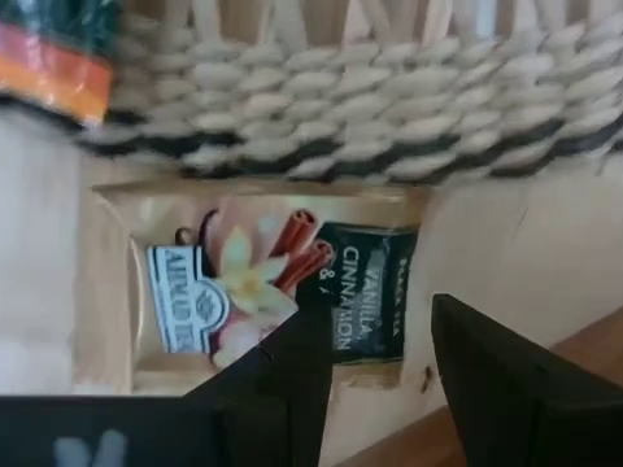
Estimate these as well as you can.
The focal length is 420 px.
- Tell me the sideways distance I'd have to cover to line up with the pale tea sachet at (251, 292).
- Left 33 mm
